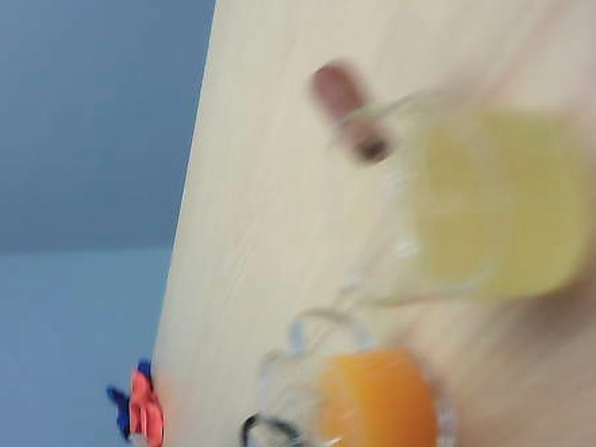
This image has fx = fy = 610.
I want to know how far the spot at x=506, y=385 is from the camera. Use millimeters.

Close to 213 millimeters.

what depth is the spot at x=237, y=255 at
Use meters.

Close to 0.531 meters.

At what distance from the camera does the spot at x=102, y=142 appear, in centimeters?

The spot at x=102, y=142 sits about 203.0 centimeters away.

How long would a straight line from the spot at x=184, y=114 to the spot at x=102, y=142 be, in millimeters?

Best guess: 294 millimeters.

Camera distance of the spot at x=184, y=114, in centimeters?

Looks like 204.9 centimeters.

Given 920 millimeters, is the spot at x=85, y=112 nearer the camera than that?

No.

